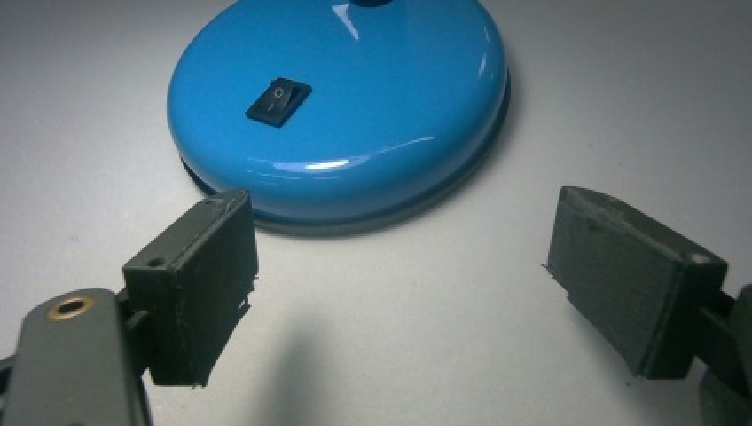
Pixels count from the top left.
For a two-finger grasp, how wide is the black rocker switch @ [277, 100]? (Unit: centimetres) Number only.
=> 1.9
